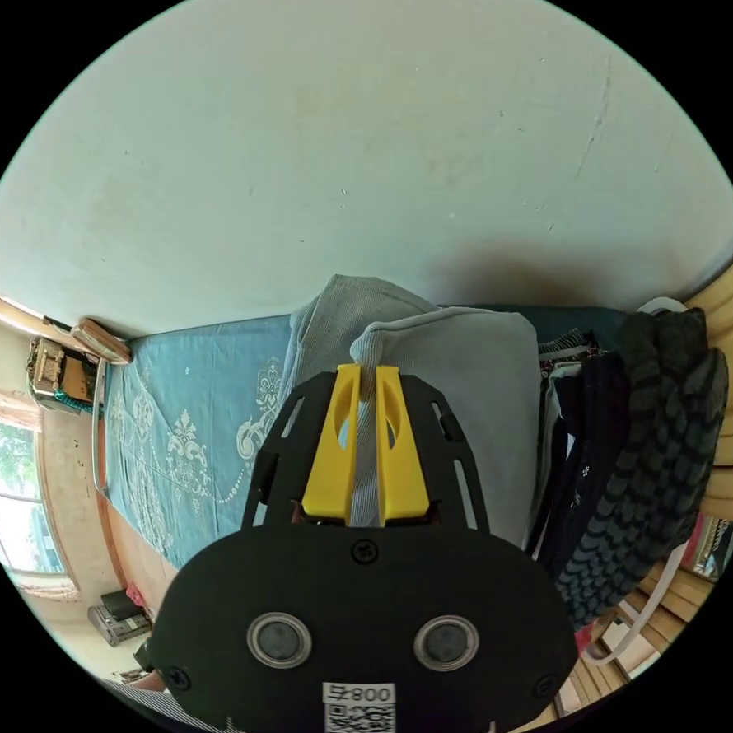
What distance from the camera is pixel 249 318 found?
33.90 inches

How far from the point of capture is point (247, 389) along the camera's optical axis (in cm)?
79.6

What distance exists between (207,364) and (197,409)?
0.201 m

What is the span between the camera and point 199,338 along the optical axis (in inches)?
36.47

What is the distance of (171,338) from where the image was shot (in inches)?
39.05

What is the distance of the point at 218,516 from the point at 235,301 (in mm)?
840

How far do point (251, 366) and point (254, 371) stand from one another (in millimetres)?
25

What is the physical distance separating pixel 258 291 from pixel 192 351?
55.5 centimetres

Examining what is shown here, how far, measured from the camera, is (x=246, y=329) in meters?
0.864

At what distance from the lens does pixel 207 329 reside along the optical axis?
92.5 centimetres

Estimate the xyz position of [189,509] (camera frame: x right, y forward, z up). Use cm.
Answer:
(-79.0, 72.3, -62.1)

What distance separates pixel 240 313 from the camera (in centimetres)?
82.6

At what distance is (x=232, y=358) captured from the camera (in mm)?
846

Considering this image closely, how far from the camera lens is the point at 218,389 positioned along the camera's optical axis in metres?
0.828

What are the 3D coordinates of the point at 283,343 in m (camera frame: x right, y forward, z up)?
(-0.300, 0.807, 0.083)

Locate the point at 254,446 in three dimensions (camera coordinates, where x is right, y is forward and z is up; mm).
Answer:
(-395, 731, -279)

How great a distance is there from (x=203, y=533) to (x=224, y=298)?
967 mm
